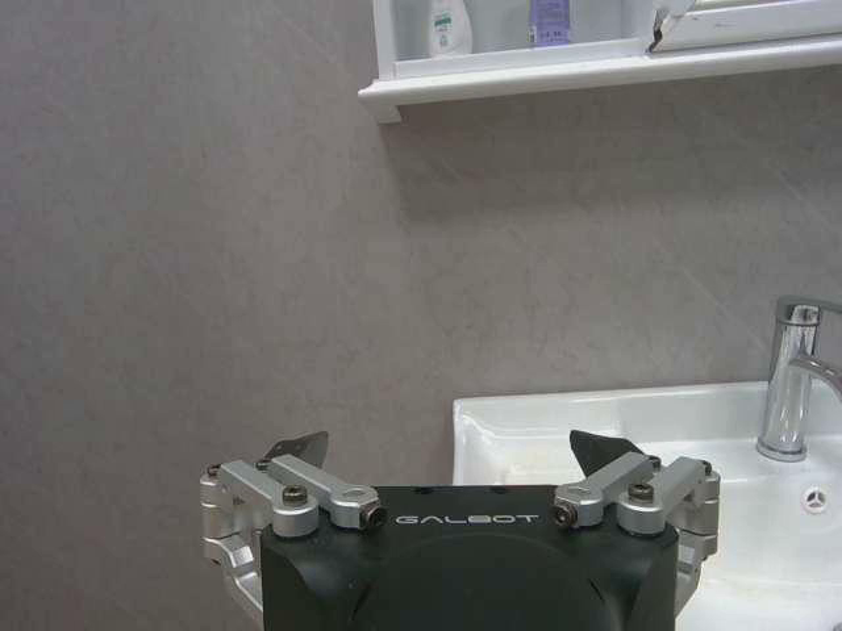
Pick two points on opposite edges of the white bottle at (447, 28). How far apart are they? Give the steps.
True span ≈ 4.4 cm
Edges: (429, 28), (471, 28)
Apparent span = 471 − 429 = 42 px
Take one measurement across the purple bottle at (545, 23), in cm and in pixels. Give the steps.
True span ≈ 3.9 cm
Edges: (530, 23), (569, 23)
Apparent span = 569 − 530 = 39 px
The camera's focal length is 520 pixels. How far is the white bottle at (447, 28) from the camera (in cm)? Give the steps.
Depth = focal length × true span ÷ apparent span = 520 × 4.4 ÷ 42 = 54.5 cm
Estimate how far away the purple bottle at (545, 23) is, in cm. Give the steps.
Depth = focal length × true span ÷ apparent span = 520 × 3.9 ÷ 39 = 52.0 cm
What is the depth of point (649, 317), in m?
0.672
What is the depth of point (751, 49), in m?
0.497
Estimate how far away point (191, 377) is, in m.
0.728
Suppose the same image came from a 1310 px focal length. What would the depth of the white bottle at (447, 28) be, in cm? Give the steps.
Depth = focal length × true span ÷ apparent span = 1310 × 4.4 ÷ 42 = 137.2 cm
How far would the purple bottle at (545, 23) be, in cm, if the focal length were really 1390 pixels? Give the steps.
Depth = focal length × true span ÷ apparent span = 1390 × 3.9 ÷ 39 = 139.0 cm
